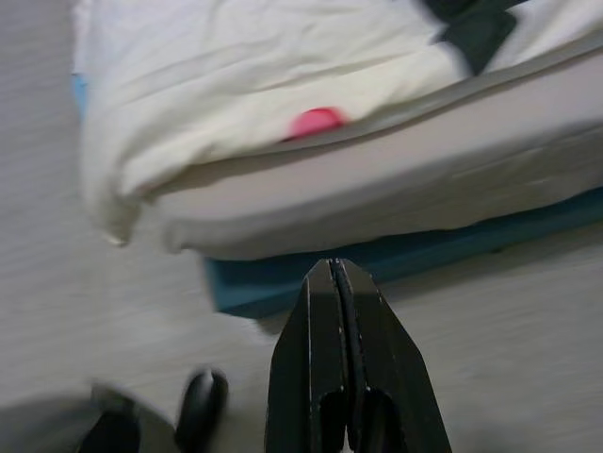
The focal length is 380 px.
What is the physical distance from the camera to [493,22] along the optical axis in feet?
1.219

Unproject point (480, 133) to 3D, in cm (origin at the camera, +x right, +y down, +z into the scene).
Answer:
(17.4, -8.9, 37.8)

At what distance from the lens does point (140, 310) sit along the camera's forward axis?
84.8 cm

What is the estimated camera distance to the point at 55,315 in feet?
2.863

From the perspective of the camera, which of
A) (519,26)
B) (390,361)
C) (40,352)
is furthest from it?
(40,352)

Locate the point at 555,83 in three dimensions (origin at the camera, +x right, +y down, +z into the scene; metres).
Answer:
(0.254, -0.141, 0.389)

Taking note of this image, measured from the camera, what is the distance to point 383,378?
68 mm

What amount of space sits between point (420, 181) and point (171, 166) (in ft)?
0.808

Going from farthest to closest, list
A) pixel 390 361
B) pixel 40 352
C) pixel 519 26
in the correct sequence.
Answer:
pixel 40 352
pixel 519 26
pixel 390 361

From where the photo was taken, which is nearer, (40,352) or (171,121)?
(171,121)

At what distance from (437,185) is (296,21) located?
0.226m

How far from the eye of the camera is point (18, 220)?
3.078 feet

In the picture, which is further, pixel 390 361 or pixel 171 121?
pixel 171 121

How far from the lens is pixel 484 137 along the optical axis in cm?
37.7

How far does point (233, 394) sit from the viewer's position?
75.8cm

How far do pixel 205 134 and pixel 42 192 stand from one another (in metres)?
0.779

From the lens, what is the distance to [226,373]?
0.769 metres

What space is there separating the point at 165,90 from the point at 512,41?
0.350 metres

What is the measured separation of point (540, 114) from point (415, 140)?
0.127 meters

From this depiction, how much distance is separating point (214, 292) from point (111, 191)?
21.9 cm

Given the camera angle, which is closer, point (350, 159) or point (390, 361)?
point (390, 361)

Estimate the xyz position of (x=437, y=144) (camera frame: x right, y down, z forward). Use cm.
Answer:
(13.2, -7.8, 37.8)

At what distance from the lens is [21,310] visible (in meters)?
0.886
